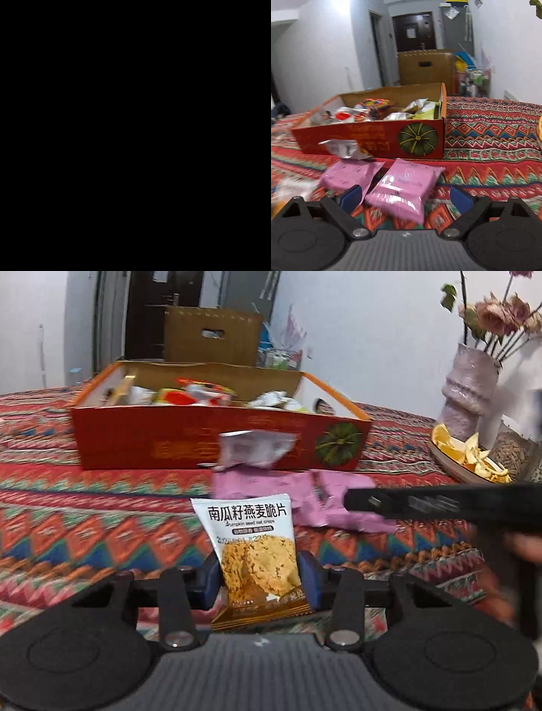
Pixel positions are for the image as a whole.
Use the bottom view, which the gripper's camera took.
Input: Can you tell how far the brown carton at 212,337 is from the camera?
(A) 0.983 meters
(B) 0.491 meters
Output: (A)
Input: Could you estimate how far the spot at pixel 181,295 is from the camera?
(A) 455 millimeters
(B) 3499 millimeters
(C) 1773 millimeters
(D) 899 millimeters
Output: (B)
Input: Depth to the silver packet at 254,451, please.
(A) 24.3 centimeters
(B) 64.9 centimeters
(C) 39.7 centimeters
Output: (A)
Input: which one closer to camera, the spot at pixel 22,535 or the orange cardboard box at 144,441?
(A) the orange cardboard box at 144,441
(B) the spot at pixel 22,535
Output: (B)
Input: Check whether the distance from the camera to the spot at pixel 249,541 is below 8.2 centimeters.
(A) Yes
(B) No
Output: (B)
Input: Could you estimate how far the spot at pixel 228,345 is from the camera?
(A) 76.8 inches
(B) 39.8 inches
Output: (B)
